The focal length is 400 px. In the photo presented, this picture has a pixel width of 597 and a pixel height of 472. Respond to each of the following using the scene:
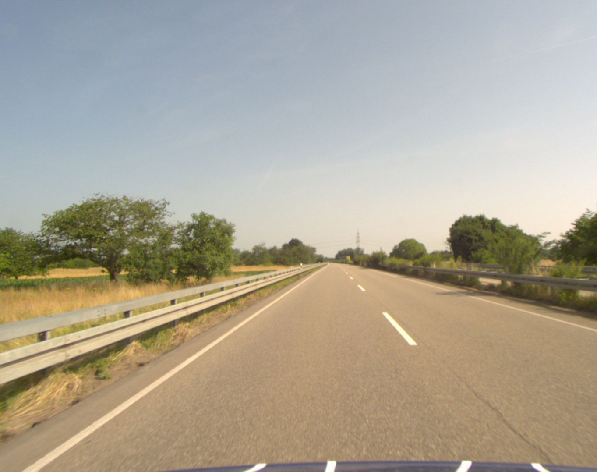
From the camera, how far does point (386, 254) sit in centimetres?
5598

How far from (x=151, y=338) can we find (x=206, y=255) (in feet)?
86.4

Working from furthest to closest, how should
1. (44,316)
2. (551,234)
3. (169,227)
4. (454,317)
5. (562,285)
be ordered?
(169,227) → (44,316) → (551,234) → (562,285) → (454,317)

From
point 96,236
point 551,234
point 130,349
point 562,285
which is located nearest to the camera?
point 130,349

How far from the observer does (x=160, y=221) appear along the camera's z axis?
3824cm

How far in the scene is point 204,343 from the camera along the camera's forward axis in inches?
332

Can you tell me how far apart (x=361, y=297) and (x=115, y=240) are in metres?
29.6

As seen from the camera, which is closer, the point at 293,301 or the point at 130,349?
the point at 130,349

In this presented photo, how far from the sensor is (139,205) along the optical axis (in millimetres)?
37794

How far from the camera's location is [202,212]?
3914 centimetres

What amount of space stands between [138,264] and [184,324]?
25.7 metres

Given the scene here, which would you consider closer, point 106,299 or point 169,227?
point 106,299

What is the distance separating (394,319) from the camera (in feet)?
33.2

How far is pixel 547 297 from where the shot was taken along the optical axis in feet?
41.3

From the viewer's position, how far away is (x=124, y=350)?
7.12 meters

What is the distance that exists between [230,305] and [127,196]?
91.9ft

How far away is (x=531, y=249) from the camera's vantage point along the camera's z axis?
547 inches

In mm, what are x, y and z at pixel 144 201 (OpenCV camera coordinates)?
(-16125, -3528, 44418)

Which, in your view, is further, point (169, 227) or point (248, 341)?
point (169, 227)

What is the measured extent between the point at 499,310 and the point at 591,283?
2.84m

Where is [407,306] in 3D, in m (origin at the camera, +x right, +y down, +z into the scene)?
(3.65, 2.33, 12.84)

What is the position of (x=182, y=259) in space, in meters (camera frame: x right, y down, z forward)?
(-9.72, 2.05, 34.98)

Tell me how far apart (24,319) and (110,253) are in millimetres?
25893
